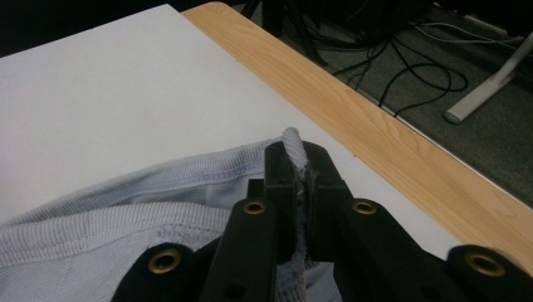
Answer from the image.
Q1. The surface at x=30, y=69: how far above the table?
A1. 0.0 inches.

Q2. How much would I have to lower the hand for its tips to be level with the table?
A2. 5.0 inches.

